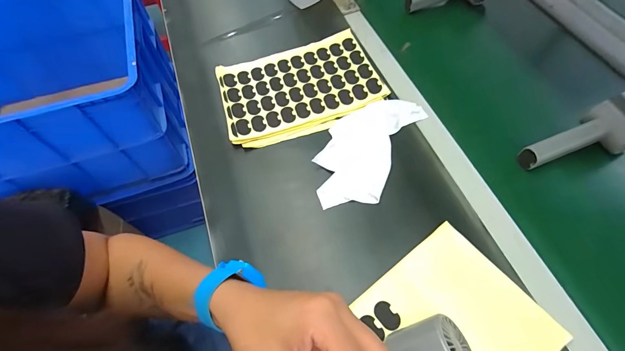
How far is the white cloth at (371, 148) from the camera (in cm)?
41.1
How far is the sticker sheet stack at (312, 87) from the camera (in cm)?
47.4
